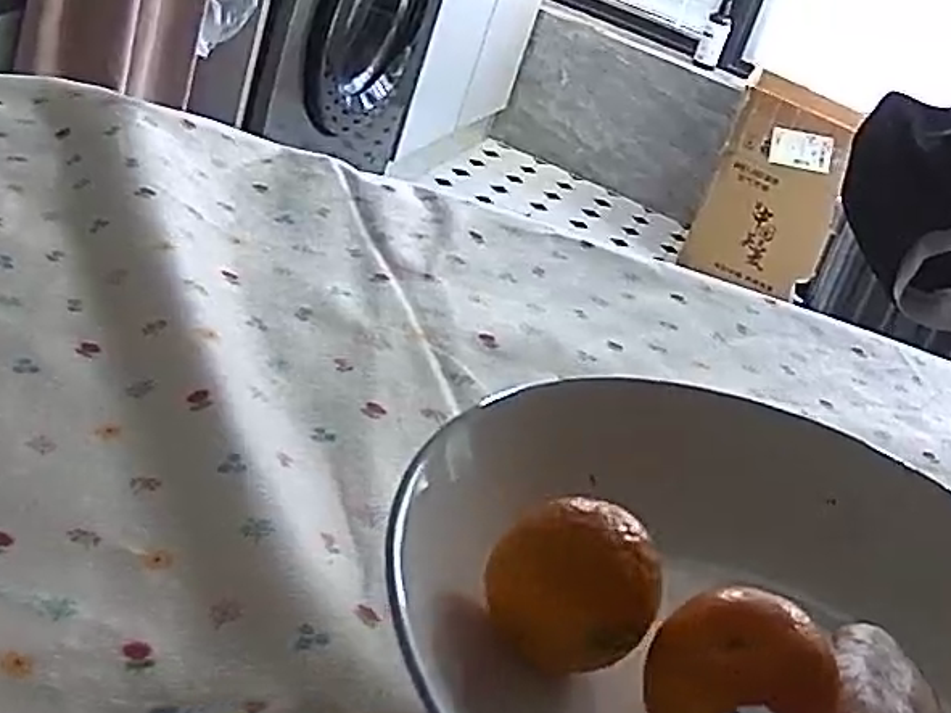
Q1. To get the white bowl located at <742, 494> over to the small orange located at <573, 575>, would it have to go right or left in the image?
A1. Left

Q2. Assess: is the small orange located at <573, 575> narrow enough for a finger spread of 20 millimeters? Answer yes or no.
A2. No

